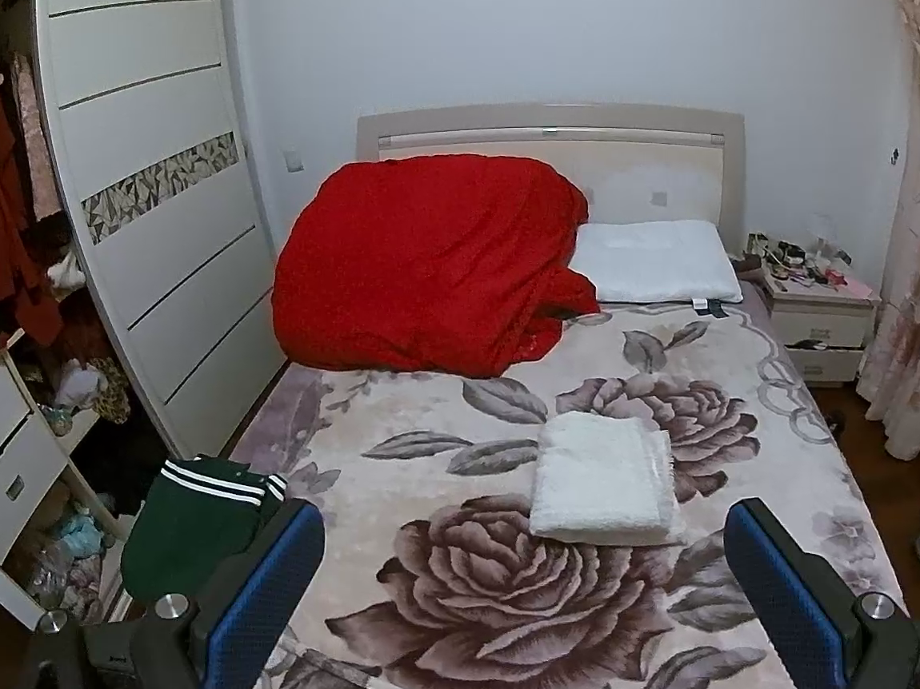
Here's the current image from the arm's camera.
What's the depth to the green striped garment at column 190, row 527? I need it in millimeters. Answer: 701
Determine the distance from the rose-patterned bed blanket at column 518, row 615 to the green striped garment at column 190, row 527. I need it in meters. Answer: 0.605
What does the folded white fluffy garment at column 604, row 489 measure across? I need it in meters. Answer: 0.251
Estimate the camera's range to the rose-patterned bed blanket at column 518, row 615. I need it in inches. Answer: 27.6
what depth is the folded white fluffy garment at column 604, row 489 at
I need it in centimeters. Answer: 82.1
